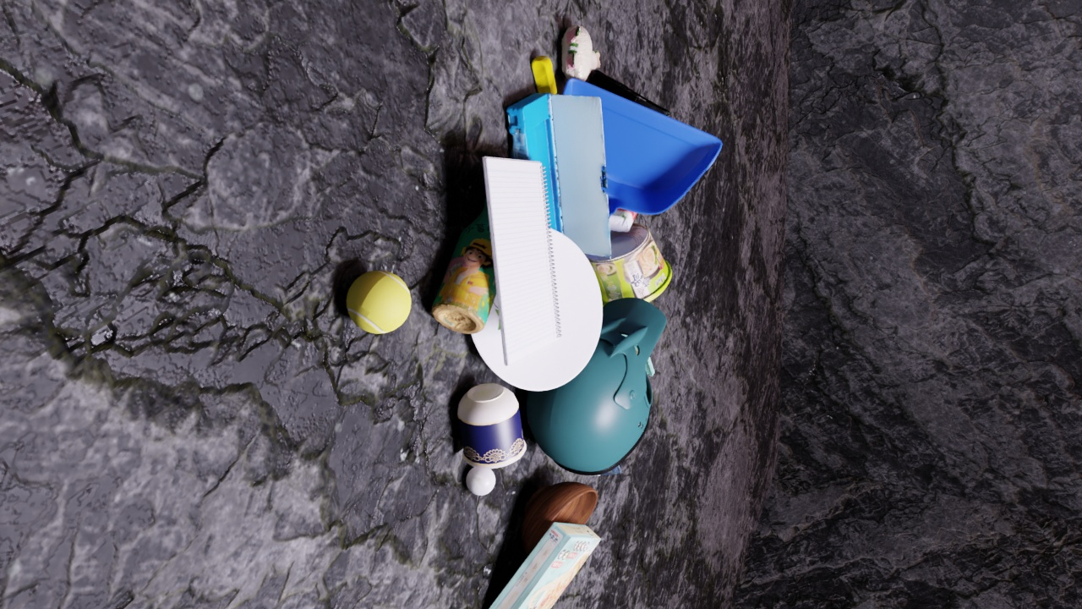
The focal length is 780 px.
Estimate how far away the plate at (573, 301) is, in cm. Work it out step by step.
Edges: (590, 262), (496, 376)
Real size ≈ 20.5 cm
Size in pixels = √((590 - 496)² + (376 - 262)²) = 148 px
Depth = focal length × real size / size in pixels = 780 × 20.5 / 148 = 108.0 cm
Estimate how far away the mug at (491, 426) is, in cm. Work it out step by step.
Edges: (491, 383), (491, 469)
Real size ≈ 11.4 cm
Size in pixels = 469 - 383 = 86 px
Depth = focal length × real size / size in pixels = 780 × 11.4 / 86 = 103.4 cm
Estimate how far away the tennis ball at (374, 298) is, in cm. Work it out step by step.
Edges: (345, 302), (411, 302)
Real size ≈ 6.8 cm
Size in pixels = 411 - 345 = 66 px
Depth = focal length × real size / size in pixels = 780 × 6.8 / 66 = 80.4 cm
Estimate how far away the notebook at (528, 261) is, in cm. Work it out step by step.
Edges: (513, 158), (533, 352)
Real size ≈ 24.8 cm
Size in pixels = √((533 - 513)² + (352 - 158)²) = 195 px
Depth = focal length × real size / size in pixels = 780 × 24.8 / 195 = 99.2 cm
